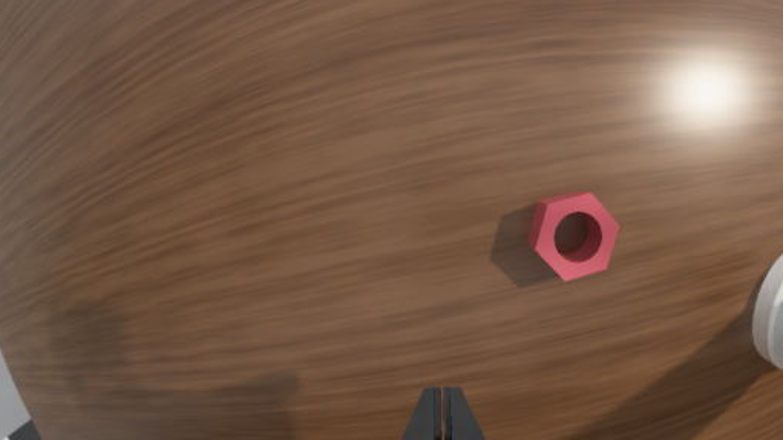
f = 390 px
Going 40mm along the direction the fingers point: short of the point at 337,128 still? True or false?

True.

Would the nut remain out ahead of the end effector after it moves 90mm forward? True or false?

False.

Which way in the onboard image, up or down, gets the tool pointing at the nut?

Up.

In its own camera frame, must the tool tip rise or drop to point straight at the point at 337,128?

Up.

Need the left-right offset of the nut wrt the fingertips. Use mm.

Right: 77mm.

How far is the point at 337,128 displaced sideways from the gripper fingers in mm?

Left: 53mm.

